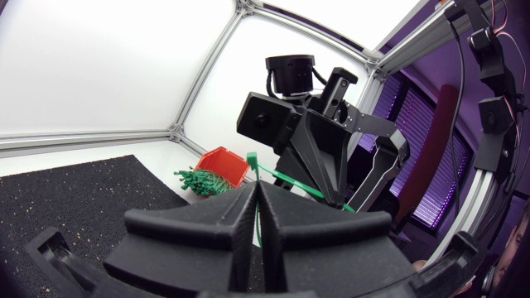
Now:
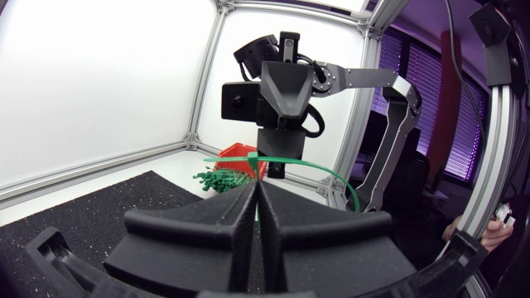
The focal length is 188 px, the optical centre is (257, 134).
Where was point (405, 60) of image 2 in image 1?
[399, 103]
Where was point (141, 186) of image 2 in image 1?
[120, 169]
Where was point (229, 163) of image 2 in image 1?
[210, 166]
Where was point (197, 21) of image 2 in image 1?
[213, 16]
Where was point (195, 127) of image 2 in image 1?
[183, 120]
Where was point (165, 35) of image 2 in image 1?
[179, 21]
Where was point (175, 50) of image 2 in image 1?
[184, 39]
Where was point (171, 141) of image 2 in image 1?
[156, 128]
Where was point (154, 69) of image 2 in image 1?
[159, 53]
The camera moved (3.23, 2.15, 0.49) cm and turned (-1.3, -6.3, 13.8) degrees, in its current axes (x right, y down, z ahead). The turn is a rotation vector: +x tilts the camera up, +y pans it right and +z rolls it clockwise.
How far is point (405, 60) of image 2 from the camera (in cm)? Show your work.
Same point in image 1: (399, 103)
Lens distortion: too large to triangulate
Estimated depth ~ 180.8 cm
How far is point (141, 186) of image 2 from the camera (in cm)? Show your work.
Same point in image 1: (120, 169)
Lens distortion: too large to triangulate
Estimated depth ~ 44.3 cm
